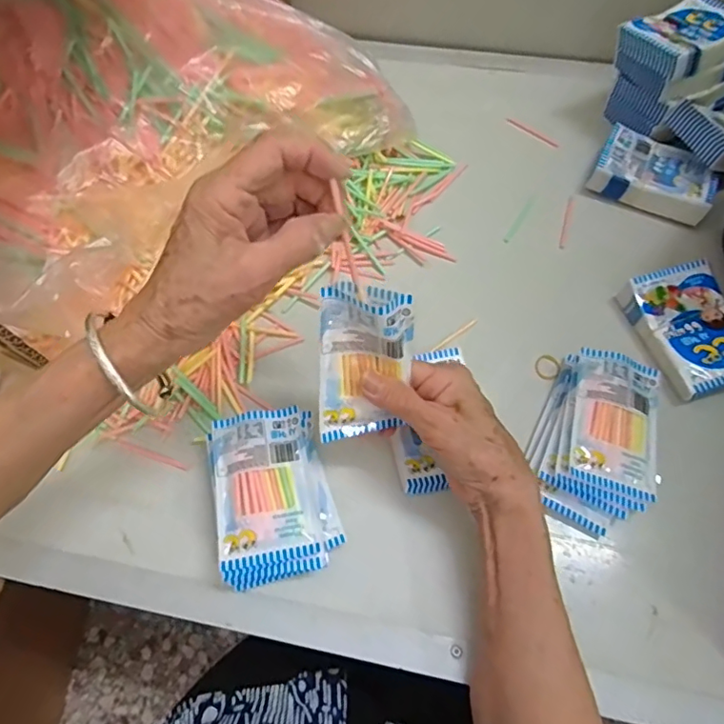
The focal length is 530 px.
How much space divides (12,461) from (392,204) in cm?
37.1

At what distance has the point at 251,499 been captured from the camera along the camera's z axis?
36.0 cm

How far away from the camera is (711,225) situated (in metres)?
0.490

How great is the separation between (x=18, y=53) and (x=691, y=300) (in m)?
0.601

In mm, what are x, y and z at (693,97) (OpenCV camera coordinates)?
(312, -248, 502)

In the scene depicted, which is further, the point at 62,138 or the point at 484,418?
the point at 62,138

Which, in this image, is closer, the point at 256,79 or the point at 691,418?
the point at 691,418

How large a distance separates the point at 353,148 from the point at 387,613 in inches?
15.20

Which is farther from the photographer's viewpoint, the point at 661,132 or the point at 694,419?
the point at 661,132

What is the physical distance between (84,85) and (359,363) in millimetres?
355

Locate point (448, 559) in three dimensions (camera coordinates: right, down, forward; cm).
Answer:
(6.1, 13.9, 37.5)

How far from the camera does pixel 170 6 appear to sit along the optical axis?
1.584 feet

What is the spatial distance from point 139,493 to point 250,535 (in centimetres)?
11.5

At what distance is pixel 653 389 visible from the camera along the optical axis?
1.329ft

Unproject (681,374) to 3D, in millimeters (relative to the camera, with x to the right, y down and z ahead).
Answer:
(246, 10, 411)

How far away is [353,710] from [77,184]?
0.453 meters

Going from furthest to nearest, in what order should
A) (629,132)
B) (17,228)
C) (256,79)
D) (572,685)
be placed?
1. (629,132)
2. (256,79)
3. (17,228)
4. (572,685)

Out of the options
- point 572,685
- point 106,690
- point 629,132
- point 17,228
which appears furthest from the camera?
point 106,690

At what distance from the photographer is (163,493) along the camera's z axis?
0.408 m

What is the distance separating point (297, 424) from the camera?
389 mm

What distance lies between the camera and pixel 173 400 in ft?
1.419

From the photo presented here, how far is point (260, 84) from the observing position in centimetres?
47.3

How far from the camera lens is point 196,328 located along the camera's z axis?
0.264m
